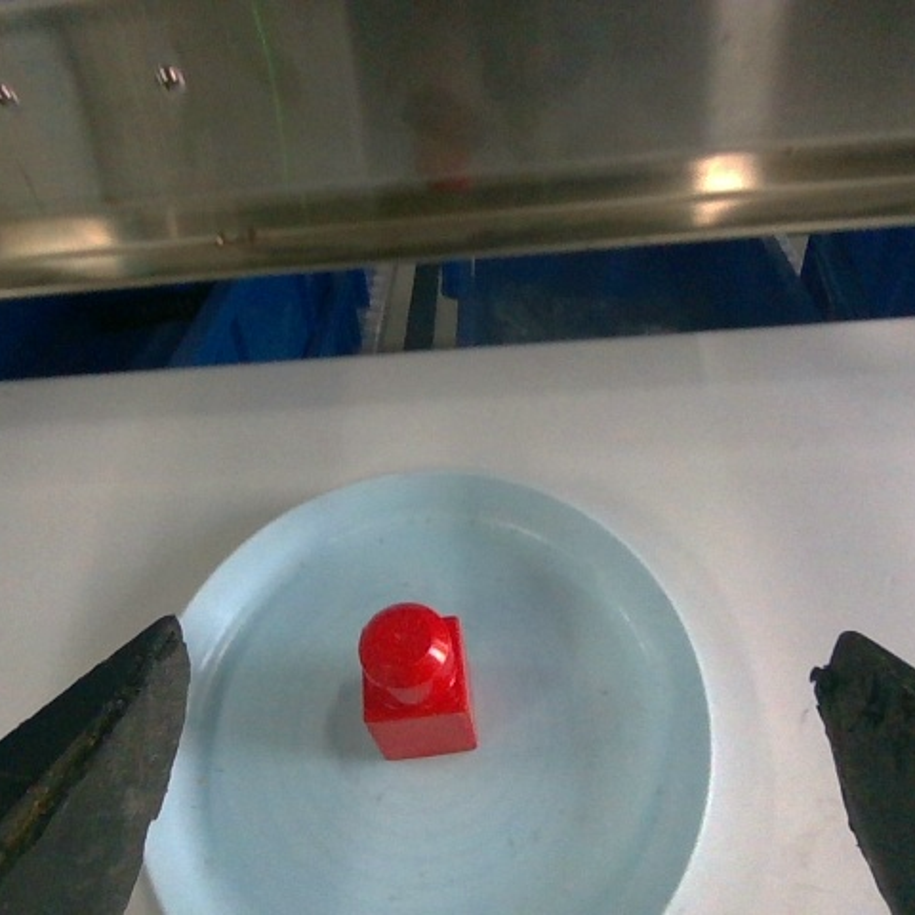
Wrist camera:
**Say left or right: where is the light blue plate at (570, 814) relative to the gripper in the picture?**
right

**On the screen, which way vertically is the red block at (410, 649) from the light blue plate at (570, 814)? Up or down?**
up

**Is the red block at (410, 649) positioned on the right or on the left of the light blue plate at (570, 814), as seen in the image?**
left

